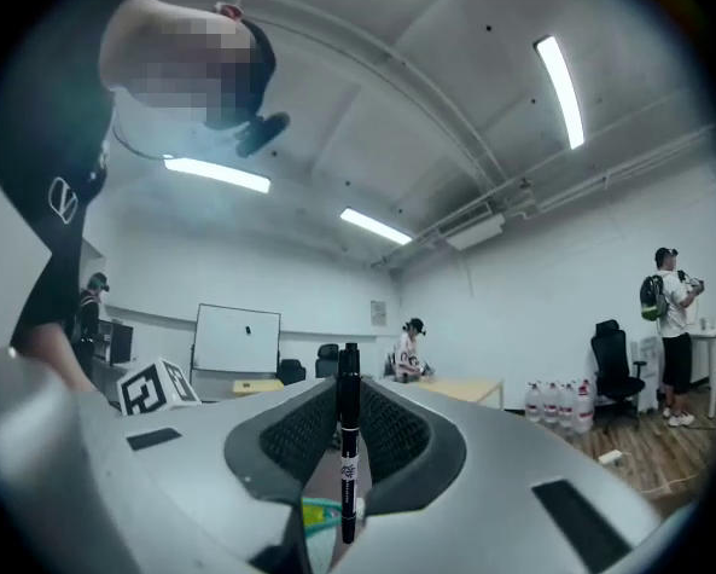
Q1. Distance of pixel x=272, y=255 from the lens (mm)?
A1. 3048 millimetres.

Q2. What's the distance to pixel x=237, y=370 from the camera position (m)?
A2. 2.182 metres.

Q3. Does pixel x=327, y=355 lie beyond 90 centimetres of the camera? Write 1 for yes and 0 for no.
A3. 1

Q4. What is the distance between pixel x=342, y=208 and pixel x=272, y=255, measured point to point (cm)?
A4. 148.7 centimetres.

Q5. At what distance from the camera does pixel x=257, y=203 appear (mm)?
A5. 2646 millimetres.

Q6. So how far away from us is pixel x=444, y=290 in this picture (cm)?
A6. 351.4 centimetres.

